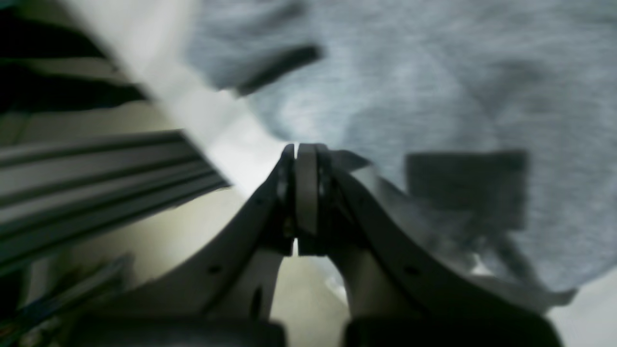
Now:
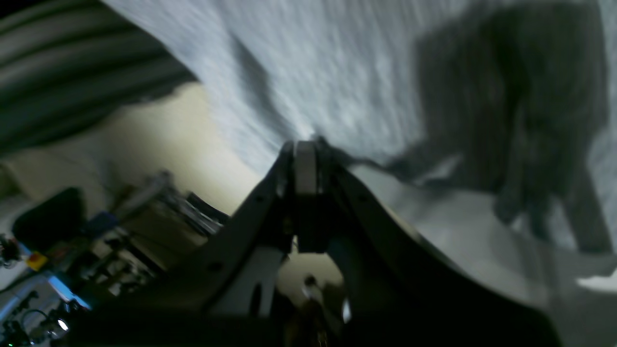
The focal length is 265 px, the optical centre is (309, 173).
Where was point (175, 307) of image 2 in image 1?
on the gripper
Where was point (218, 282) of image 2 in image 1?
on the gripper
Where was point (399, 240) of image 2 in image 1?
on the gripper
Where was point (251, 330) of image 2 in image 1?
on the gripper
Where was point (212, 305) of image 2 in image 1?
on the gripper
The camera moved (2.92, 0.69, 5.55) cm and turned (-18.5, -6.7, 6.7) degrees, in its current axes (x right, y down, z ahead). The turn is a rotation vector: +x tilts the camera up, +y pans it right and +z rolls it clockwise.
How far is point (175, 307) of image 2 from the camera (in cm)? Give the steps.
In image 1: it moves with the camera, so can't triangulate
Estimated depth ≈ 4.9 cm
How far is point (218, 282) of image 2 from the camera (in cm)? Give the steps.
In image 1: it moves with the camera, so can't triangulate
Estimated depth ≈ 5.5 cm
